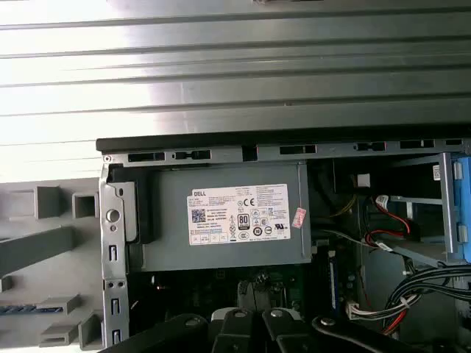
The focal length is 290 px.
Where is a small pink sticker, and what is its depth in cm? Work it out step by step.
Position in the image: (299, 217)
Edges: (296, 227), (302, 208)
Apparent span = sqrt((302 - 296)^2 + (227 - 208)^2) = 20 px
Real span: about 1.5 cm
Distance from the camera = focal length * real span / apparent span = 290 * 1.5 / 20 = 21.8 cm
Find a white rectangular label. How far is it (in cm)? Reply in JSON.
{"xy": [240, 215], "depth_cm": 22.4}
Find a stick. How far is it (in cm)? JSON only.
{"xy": [17, 309], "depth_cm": 35.6}
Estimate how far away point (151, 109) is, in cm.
38.3
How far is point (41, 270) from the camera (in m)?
0.367
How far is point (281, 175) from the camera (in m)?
0.225
